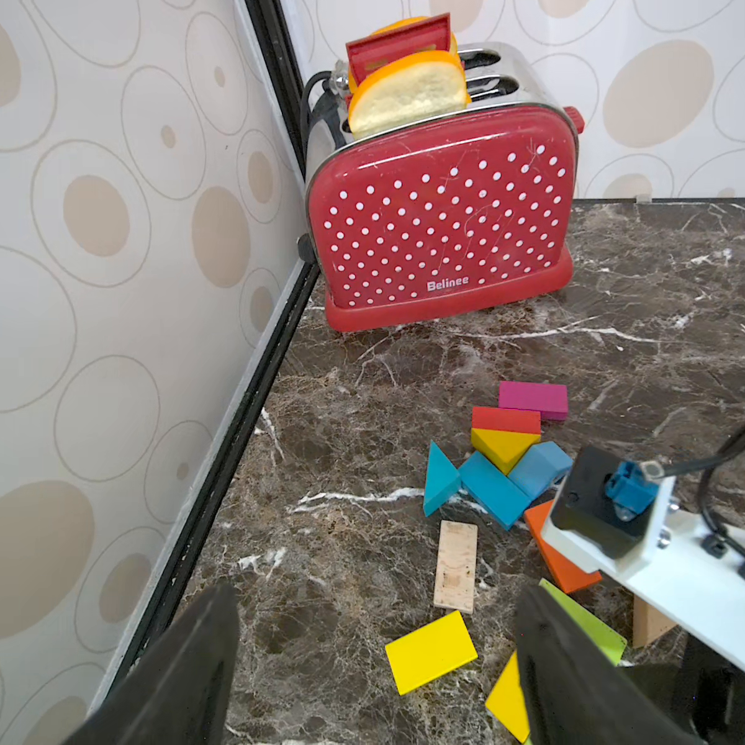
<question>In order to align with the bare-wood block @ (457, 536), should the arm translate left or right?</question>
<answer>right</answer>
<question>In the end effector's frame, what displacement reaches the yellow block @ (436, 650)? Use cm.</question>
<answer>4.7 to the right, 21.2 down and 11.9 forward</answer>
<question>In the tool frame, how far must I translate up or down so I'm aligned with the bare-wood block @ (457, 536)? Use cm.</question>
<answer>17.4 down</answer>
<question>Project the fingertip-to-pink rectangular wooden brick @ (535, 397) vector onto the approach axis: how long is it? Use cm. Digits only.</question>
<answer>27.5</answer>
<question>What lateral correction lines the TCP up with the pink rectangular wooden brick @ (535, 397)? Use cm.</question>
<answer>15.4 to the right</answer>
